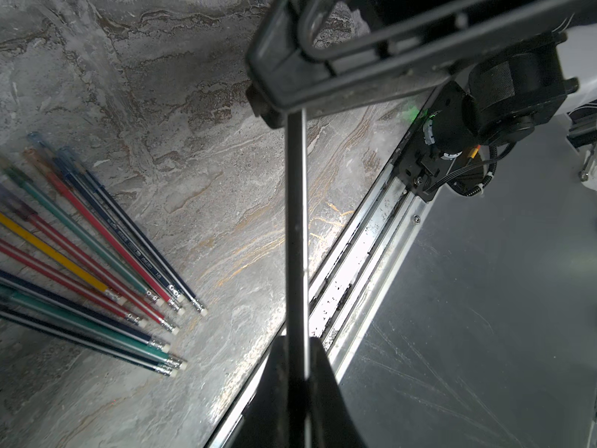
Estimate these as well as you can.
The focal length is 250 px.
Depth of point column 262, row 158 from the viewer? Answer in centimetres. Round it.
29
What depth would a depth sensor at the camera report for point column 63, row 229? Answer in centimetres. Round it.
23
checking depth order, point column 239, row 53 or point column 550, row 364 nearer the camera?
point column 239, row 53
